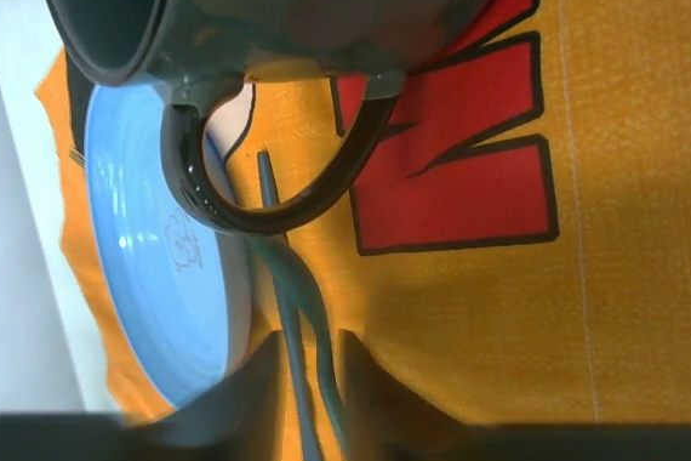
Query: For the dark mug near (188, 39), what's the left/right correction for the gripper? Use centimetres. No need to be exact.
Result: 2 cm left
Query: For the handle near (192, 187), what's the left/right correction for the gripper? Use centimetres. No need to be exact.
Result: 2 cm left
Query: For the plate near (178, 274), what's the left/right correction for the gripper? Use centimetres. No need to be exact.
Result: 8 cm left
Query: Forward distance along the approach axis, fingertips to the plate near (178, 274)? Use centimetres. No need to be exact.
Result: approximately 11 cm
